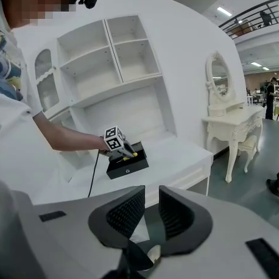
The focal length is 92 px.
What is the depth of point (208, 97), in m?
1.007
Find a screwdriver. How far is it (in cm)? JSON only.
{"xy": [135, 154], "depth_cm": 50.3}
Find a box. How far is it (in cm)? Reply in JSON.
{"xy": [129, 165], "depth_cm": 46.6}
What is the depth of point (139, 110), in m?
0.828
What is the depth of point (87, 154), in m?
0.787
